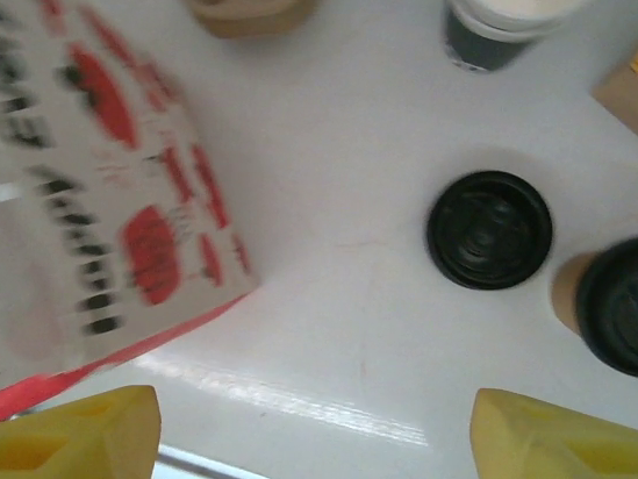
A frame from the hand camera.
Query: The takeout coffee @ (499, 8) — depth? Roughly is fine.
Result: 26 cm
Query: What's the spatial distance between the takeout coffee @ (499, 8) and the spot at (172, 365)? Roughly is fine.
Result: 37 cm
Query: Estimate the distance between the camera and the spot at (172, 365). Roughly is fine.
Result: 41 cm
